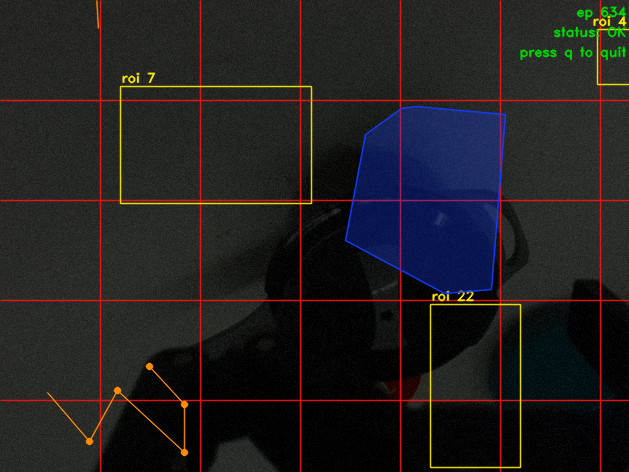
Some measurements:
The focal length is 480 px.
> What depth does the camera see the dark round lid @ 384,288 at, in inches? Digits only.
9.0
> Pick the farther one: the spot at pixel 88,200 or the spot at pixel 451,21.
spot at pixel 88,200
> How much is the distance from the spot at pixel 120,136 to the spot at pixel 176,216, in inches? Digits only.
2.3
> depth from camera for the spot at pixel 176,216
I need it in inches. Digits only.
12.4
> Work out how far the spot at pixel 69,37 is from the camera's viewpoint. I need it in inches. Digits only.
10.9
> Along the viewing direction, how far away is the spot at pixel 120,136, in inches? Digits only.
11.6
